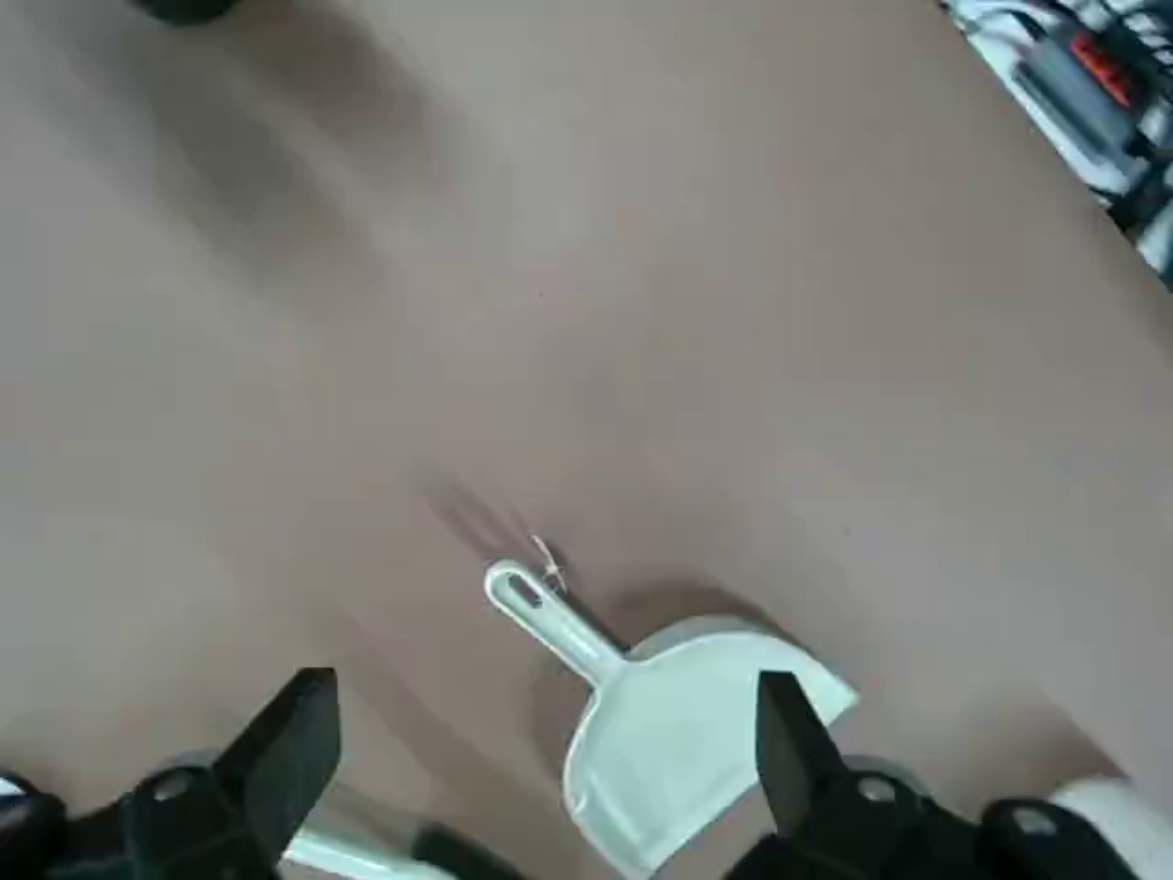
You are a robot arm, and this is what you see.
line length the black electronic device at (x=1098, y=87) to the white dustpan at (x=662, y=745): 58.5cm.
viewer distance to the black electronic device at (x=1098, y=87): 50.0cm.
